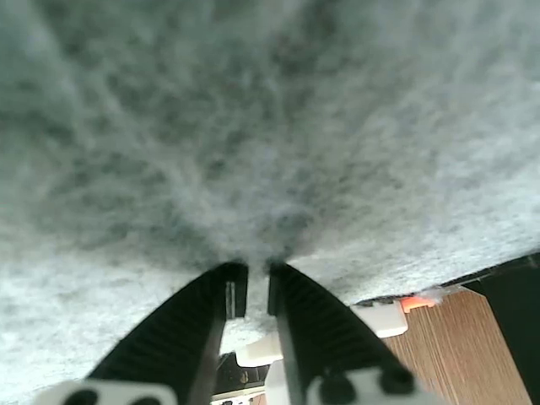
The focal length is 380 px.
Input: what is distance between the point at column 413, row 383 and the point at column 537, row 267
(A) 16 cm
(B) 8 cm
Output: A
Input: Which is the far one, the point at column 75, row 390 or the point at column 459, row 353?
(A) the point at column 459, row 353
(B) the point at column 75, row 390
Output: A
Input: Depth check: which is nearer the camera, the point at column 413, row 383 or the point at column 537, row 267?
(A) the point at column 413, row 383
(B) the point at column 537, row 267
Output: A
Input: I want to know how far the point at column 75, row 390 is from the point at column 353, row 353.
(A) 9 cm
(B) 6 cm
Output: B
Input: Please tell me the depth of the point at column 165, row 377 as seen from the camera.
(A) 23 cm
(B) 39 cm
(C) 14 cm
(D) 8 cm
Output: D
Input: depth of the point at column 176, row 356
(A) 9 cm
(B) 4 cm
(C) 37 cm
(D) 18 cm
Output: A
